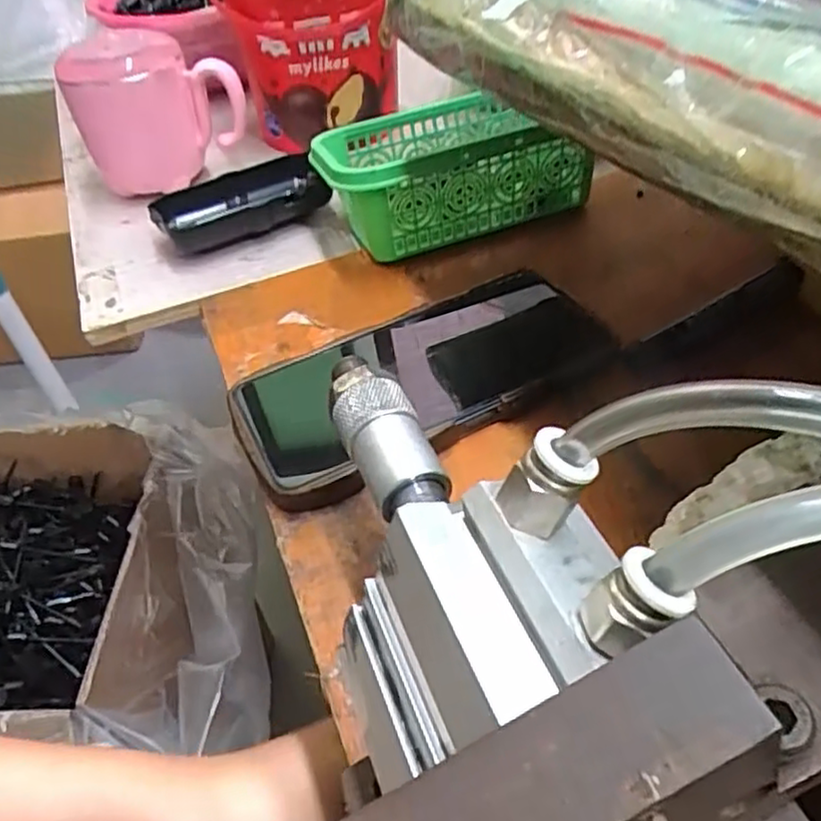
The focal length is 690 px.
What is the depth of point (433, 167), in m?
0.372
